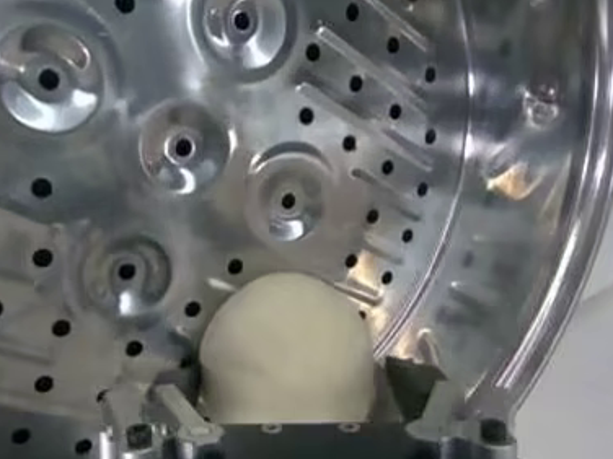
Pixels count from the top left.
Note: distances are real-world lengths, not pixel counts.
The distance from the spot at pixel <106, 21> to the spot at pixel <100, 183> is 2 inches.
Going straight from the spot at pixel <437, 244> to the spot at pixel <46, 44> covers 8 inches.
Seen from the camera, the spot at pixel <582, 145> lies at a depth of 8 inches.
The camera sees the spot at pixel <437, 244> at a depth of 11 inches.
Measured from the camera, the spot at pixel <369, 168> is 10 inches away.
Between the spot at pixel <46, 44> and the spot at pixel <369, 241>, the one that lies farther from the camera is the spot at pixel <369, 241>.
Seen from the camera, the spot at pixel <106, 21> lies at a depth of 7 inches.
